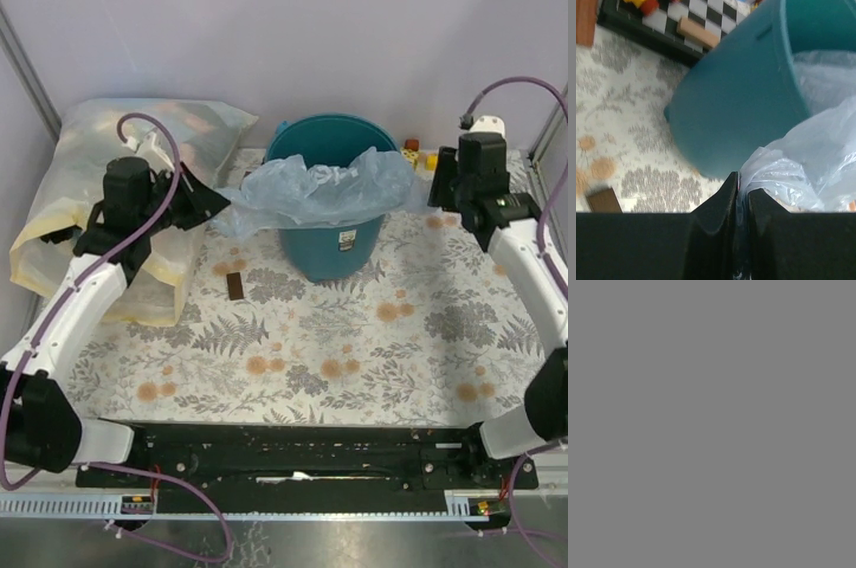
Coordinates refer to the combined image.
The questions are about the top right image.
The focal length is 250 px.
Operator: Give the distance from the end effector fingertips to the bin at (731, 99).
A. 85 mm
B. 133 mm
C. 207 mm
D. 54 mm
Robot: B
